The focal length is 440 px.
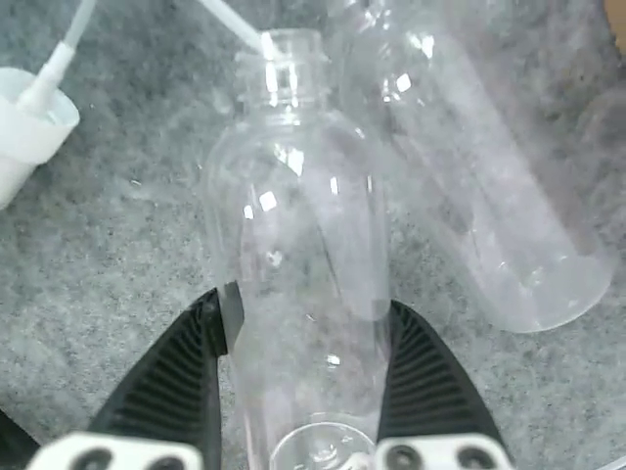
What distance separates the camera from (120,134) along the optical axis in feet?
0.463

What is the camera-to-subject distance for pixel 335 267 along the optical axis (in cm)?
12.7

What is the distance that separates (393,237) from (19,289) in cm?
13.7

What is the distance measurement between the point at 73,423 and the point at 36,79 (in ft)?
0.456

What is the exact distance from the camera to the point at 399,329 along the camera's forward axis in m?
0.119

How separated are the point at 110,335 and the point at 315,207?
102 millimetres

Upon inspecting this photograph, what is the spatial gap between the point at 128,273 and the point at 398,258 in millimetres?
98

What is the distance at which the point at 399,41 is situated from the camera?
141 mm

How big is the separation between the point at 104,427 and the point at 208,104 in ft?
0.321

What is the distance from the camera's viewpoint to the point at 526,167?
0.158 meters

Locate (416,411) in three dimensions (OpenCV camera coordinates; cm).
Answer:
(1.9, 3.6, 9.1)

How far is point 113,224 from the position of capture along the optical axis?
0.498ft

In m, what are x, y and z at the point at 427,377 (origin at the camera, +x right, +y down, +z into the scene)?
(0.024, 0.032, 0.100)

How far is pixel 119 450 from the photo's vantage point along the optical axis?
0.244ft

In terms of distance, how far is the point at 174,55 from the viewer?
13.4 centimetres

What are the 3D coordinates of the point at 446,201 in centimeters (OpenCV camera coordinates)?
(4.5, -1.2, 15.9)

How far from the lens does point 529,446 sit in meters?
0.199

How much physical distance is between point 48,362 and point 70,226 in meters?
0.061
